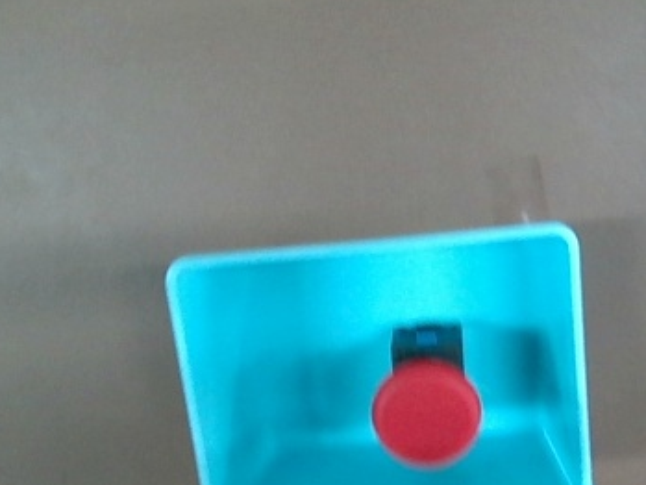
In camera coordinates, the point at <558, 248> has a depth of 0.262 m.
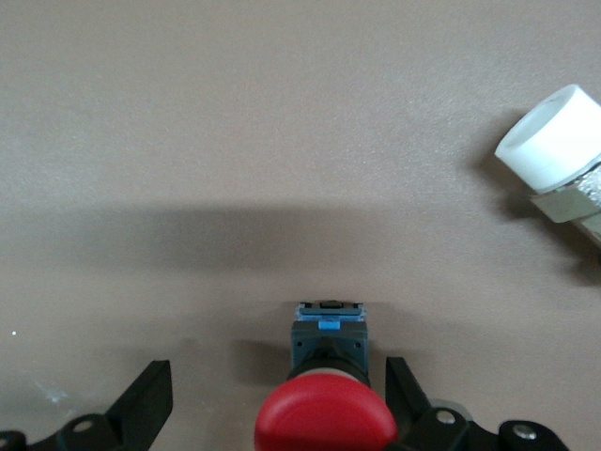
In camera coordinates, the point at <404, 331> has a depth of 0.173 m.
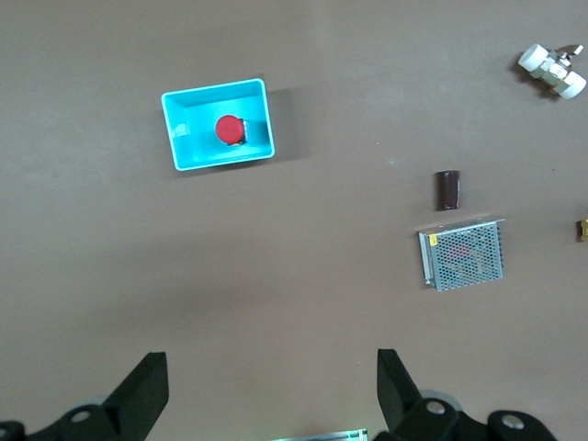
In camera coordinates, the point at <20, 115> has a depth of 0.563 m.
